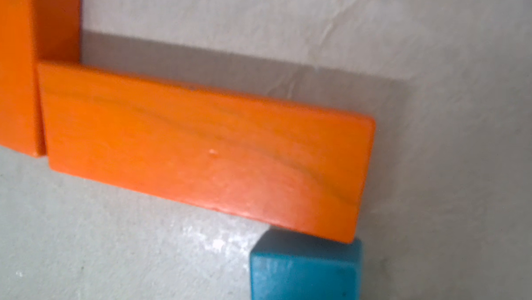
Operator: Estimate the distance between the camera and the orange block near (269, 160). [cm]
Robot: 7.1 cm.
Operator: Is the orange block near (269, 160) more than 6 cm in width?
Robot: No.
